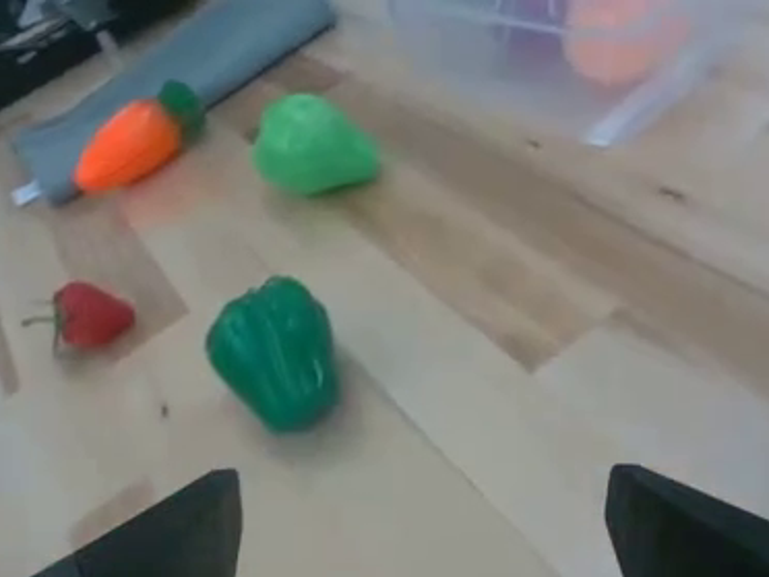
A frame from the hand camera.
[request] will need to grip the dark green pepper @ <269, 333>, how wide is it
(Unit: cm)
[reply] about 5.3cm
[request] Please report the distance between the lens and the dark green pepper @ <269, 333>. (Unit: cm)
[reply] about 24.1cm
